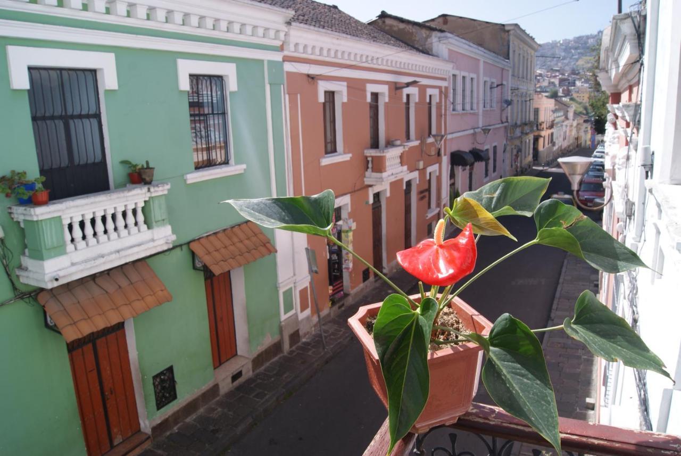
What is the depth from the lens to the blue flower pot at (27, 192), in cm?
599.6
